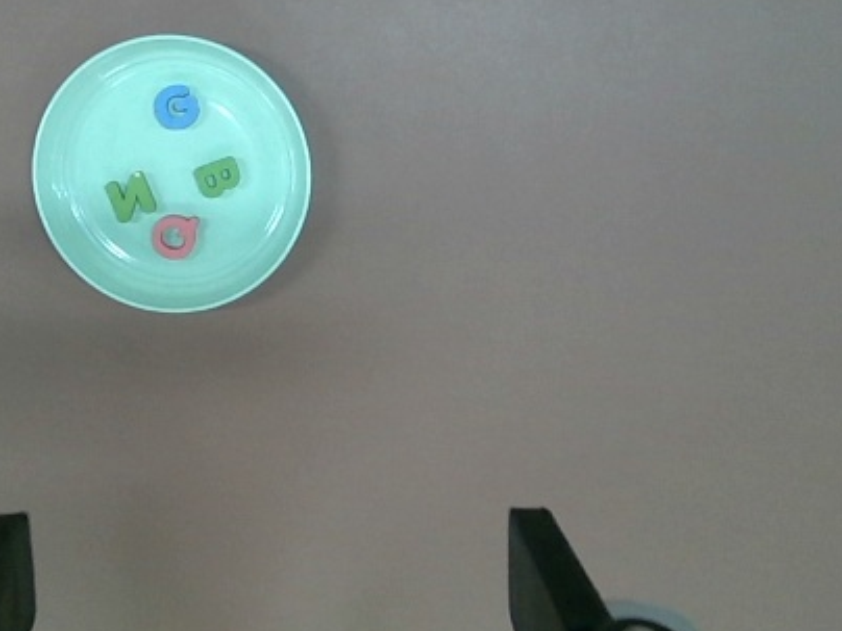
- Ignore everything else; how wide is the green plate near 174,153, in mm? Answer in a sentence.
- From the image, the width of the green plate near 174,153 is estimated at 196 mm.
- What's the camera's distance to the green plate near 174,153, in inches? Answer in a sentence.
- In this image, the depth of the green plate near 174,153 is roughly 23.3 in.
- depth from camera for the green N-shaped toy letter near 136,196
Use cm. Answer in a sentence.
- Seen from the camera, the green N-shaped toy letter near 136,196 lies at a depth of 59.3 cm.
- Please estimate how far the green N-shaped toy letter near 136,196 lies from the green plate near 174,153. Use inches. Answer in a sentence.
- Between the green N-shaped toy letter near 136,196 and the green plate near 174,153, the distance is 1.7 in.
